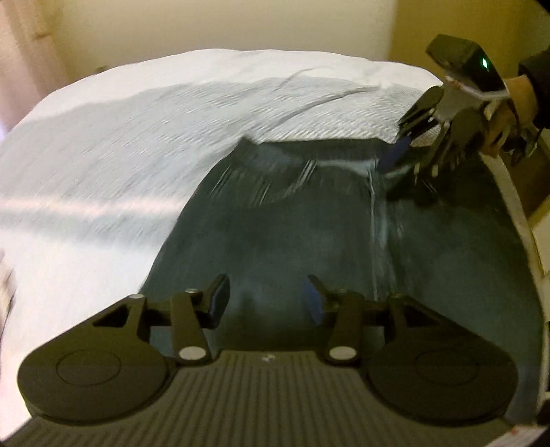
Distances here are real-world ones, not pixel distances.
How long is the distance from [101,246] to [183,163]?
0.687 ft

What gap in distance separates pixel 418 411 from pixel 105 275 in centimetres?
43.3

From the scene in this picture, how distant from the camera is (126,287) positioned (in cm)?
33.3

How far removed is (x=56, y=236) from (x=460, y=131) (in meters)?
0.698

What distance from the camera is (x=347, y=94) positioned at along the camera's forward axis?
1.552 feet

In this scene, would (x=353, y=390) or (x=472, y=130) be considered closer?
(x=353, y=390)

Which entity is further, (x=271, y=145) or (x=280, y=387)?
(x=271, y=145)

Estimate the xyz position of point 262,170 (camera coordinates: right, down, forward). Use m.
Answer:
(-0.019, -0.089, 0.382)

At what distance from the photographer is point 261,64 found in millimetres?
576

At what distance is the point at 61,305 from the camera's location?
0.322 meters

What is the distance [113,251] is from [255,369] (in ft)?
1.320

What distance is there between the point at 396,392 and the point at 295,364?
0.027 metres

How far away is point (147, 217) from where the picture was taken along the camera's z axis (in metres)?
0.387

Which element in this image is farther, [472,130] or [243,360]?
[472,130]

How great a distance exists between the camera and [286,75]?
1.739ft

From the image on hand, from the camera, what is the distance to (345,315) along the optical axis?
85 mm

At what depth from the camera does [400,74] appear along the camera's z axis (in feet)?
1.739

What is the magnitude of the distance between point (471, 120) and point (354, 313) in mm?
275

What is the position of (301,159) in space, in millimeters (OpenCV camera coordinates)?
(42, -108, 386)

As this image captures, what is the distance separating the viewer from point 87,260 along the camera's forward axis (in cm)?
36.0

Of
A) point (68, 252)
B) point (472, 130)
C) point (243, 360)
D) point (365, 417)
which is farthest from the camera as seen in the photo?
point (68, 252)

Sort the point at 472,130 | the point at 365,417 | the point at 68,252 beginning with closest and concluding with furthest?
the point at 365,417, the point at 472,130, the point at 68,252

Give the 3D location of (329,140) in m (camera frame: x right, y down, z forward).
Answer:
(0.090, -0.147, 0.400)
